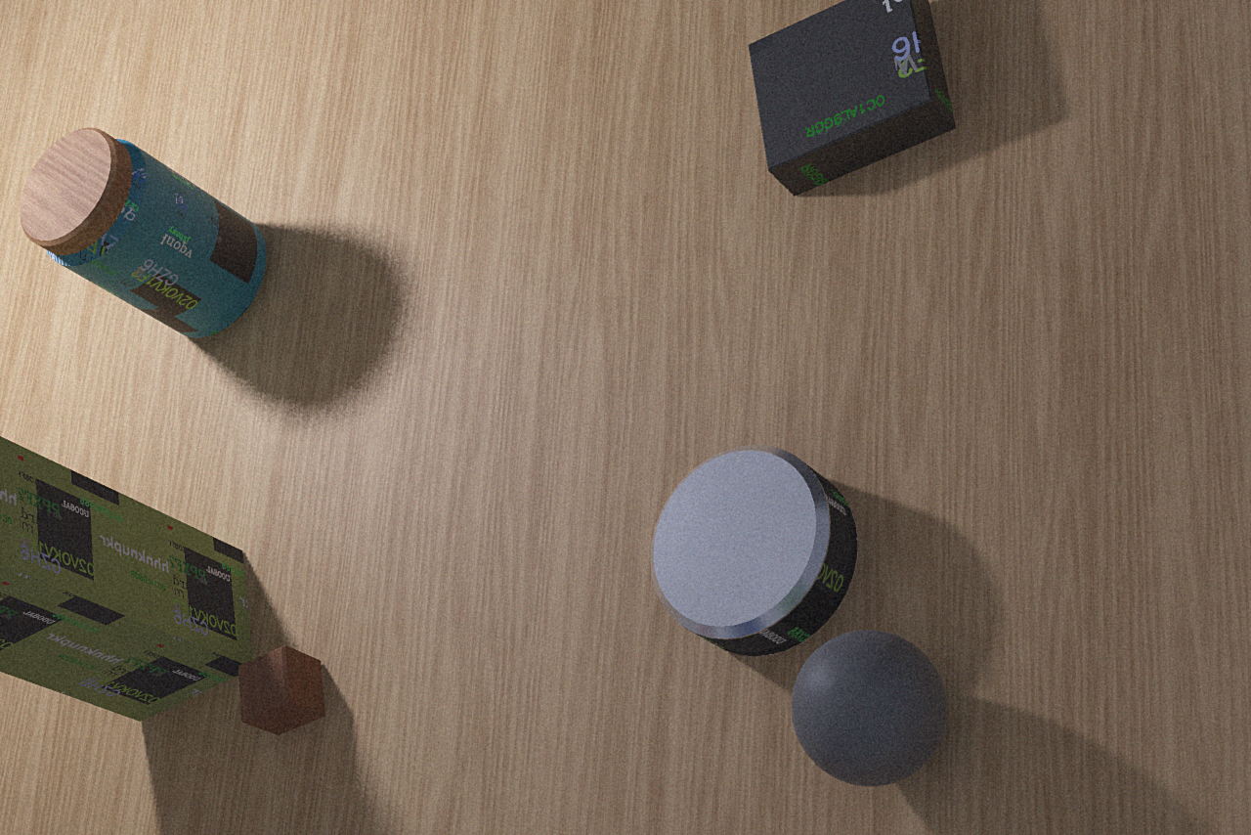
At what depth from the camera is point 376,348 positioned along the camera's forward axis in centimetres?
106.6

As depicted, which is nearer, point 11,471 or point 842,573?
point 842,573

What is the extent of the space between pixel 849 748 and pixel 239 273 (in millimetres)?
482

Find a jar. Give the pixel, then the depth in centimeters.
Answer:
[143, 233], 105.7 centimeters

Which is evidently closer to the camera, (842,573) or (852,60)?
(842,573)

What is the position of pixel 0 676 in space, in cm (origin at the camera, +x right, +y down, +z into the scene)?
(-33.8, 14.0, 112.7)

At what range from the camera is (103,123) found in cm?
126.2

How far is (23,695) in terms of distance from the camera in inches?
43.74

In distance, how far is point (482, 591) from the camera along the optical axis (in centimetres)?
97.0

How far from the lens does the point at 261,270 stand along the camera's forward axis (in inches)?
44.20

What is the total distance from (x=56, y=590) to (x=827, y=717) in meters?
0.361

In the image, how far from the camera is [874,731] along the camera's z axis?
77.7 cm

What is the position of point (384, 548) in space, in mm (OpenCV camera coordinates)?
(-117, 63, 1013)

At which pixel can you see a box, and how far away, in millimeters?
[848,89], 929 millimeters

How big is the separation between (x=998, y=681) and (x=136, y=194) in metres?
0.507

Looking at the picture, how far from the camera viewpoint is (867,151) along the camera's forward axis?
93.1 cm

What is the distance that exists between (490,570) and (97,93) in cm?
48.2

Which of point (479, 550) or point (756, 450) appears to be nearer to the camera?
point (756, 450)

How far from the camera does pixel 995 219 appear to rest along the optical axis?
89.5 centimetres
